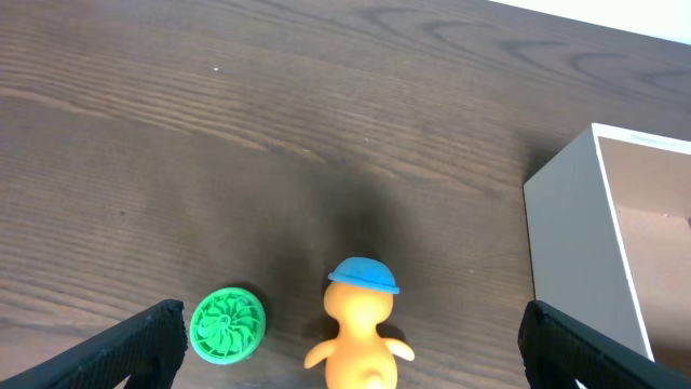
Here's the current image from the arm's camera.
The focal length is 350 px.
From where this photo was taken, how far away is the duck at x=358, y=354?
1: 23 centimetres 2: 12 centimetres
1
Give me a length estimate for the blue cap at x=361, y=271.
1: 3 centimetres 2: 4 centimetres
2
